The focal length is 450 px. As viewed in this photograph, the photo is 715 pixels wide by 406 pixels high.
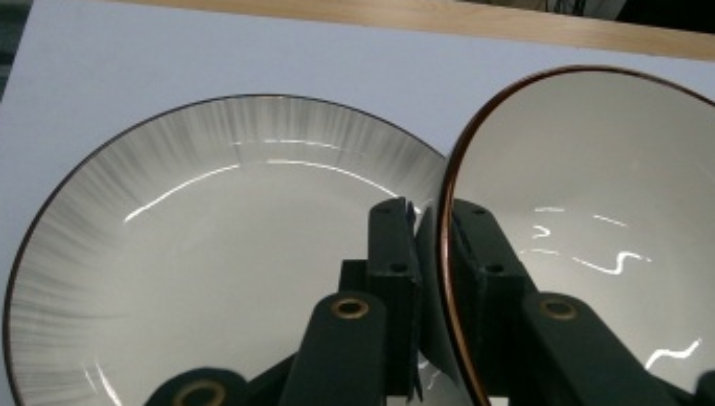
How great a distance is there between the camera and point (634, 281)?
118 mm

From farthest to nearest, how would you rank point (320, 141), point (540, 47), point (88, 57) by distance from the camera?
point (540, 47) > point (88, 57) > point (320, 141)

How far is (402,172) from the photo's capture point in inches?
8.67

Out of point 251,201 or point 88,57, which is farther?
point 88,57

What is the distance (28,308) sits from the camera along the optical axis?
139 millimetres

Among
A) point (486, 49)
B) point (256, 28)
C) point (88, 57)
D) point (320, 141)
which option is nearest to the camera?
point (320, 141)

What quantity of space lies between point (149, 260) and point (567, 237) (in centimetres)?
14.9

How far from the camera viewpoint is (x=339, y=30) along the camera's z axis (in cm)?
31.7

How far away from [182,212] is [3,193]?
7.1 cm

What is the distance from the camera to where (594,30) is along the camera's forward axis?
18.06 inches

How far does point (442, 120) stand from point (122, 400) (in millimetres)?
221

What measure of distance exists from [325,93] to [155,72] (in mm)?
93

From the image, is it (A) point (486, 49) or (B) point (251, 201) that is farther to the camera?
(A) point (486, 49)

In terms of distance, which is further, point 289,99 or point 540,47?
point 540,47

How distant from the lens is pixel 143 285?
0.171m

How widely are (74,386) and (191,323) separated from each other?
0.040 metres

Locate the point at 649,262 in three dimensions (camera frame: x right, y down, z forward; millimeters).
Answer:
(76, 16, 114)

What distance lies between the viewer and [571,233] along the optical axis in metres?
0.119

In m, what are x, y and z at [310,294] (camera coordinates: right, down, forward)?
(-0.019, 0.037, 0.187)

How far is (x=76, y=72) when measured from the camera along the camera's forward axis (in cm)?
23.8

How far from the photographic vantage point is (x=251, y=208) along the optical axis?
203 millimetres

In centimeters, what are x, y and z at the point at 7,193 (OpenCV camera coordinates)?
(-14.2, -0.4, 18.9)

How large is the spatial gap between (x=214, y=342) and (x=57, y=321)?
4.9 cm
